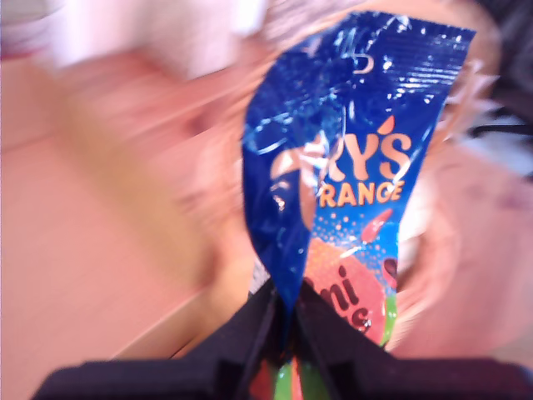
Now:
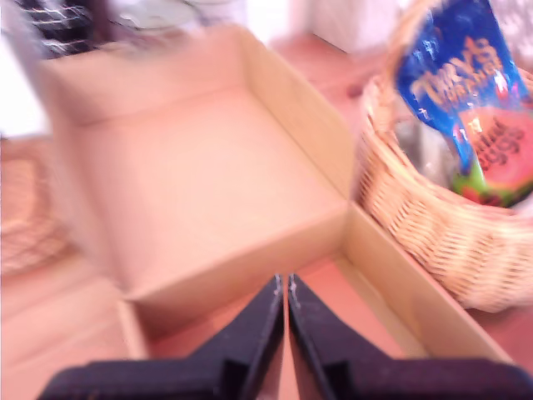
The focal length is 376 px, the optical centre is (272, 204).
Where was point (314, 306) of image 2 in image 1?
on the gripper
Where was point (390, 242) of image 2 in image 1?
hidden
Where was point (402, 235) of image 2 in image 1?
hidden
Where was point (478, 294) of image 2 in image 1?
hidden
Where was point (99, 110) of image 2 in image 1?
out of view
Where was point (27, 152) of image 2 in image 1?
out of view
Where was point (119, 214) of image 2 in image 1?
out of view
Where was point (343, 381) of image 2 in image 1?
on the gripper
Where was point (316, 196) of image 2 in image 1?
[154, 291]
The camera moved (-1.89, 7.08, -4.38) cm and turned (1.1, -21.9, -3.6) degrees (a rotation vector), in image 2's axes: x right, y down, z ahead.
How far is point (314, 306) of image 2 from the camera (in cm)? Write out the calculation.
Same point in image 1: it moves with the camera, so can't triangulate
Depth by eye ≈ 10.5 cm
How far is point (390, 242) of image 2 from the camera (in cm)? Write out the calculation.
Same point in image 1: hidden, so can't triangulate
Depth by eye ≈ 28.5 cm
